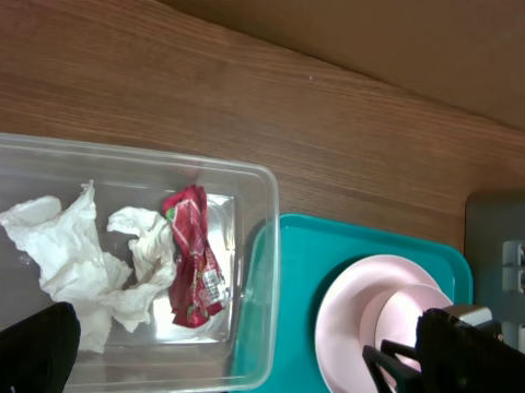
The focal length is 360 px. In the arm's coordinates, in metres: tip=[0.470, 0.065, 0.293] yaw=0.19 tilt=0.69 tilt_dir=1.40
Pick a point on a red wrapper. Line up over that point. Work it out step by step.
Red wrapper: at (191, 257)
Going straight down, the gripper lands at: (172, 277)
Error right in the picture ≈ 0.018 m
Error up in the picture ≈ 0.020 m
Picture right, in the arm's axes = (cos(yaw), sin(yaw)) = (cos(0.19), sin(0.19)) = (0.982, 0.189)
Picture up, in the arm's axes = (-sin(yaw), cos(yaw)) = (-0.189, 0.982)
Move = error right × picture right + error up × picture up = 0.018 × (0.982, 0.189) + 0.020 × (-0.189, 0.982) = (0.014, 0.023) m
Target = tip + move = (0.470, 0.065) + (0.014, 0.023) = (0.484, 0.088) m
Length of the move = √(0.014² + 0.023²) = 0.027 m
Lined up before moving (within 0.02 m)? 0.027 ≥ 0.02, so no
